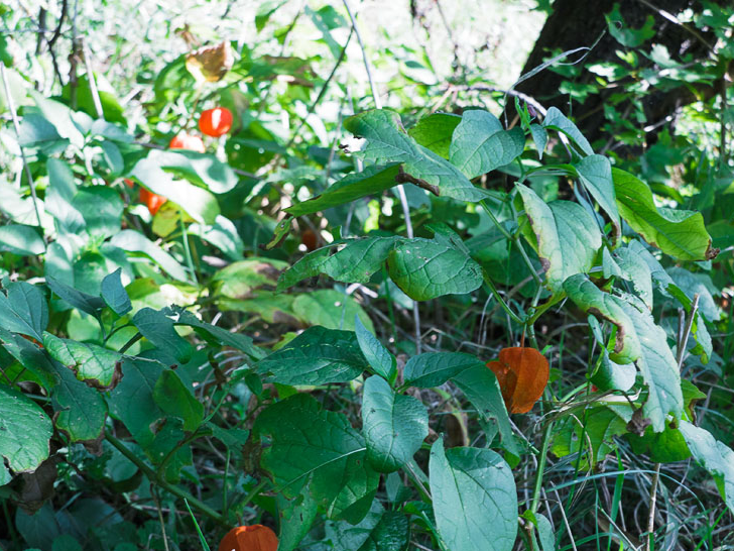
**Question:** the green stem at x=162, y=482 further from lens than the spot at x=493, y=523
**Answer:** Yes

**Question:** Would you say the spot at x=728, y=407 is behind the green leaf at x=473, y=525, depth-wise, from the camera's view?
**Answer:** Yes

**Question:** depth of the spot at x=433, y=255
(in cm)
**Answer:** 78.7 centimeters

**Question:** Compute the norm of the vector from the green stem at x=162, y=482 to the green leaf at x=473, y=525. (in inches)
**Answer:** 11.0 inches

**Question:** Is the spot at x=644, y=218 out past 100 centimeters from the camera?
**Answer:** No

